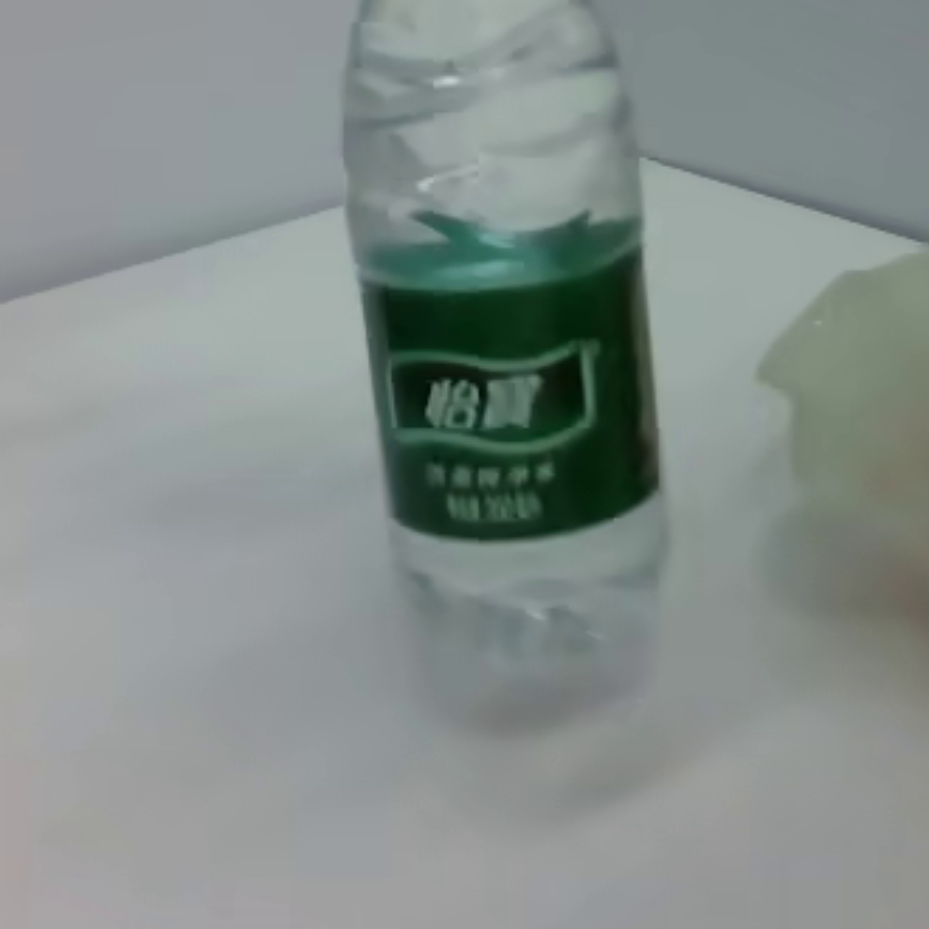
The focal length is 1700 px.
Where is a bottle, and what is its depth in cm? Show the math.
Location: (491, 150)
Edge pixels: (355, 253), (639, 232)
Size in the image = sqrt((639 - 355)**2 + (253 - 232)**2) = 285 px
Real size ~ 6.0 cm
Depth = focal length * real size / size in the image = 1700 * 6.0 / 285 = 35.8 cm
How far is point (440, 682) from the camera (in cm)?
42.9
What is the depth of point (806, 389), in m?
0.433
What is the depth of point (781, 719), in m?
0.393
